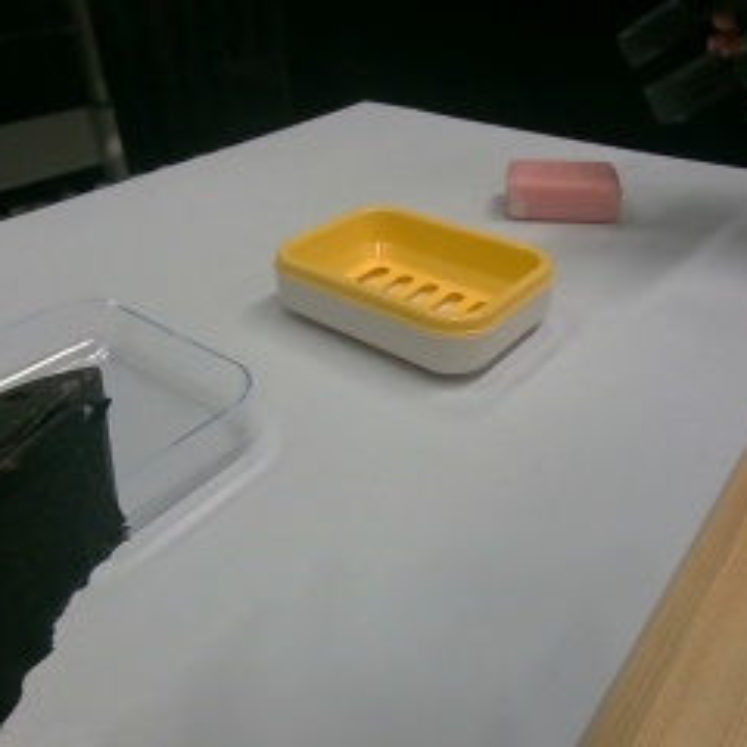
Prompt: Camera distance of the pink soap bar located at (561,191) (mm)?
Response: Somewhere near 459 mm.

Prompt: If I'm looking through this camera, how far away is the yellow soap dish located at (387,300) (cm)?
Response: The depth is 31.3 cm.

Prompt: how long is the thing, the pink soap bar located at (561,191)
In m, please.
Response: About 0.075 m.

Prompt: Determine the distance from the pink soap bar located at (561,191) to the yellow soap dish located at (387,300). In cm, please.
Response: 20.9 cm

